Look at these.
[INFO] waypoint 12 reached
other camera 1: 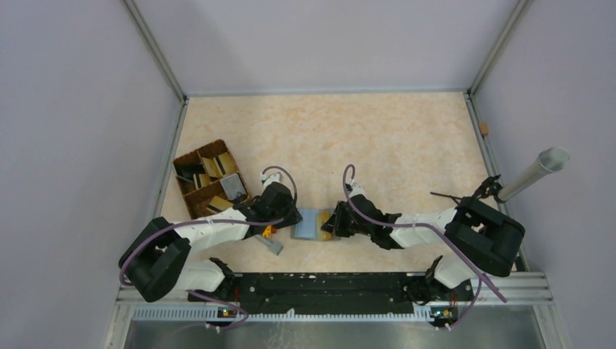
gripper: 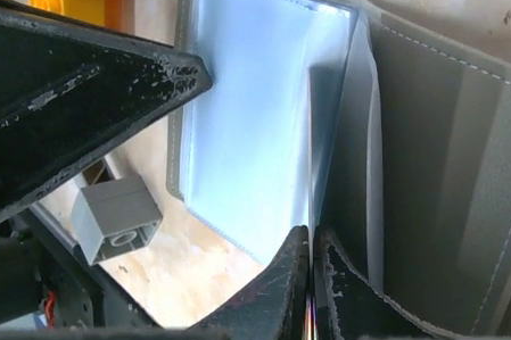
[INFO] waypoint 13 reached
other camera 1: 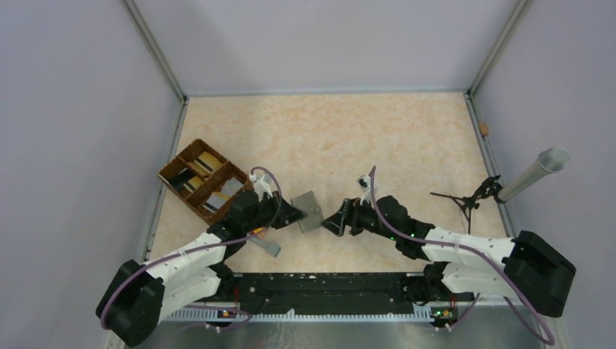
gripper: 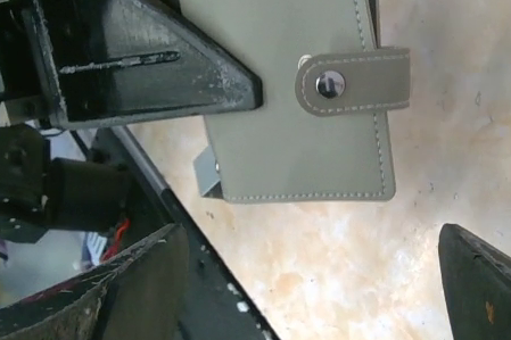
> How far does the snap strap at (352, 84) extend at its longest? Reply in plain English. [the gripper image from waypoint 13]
The length of the snap strap at (352, 84) is about 4 cm.
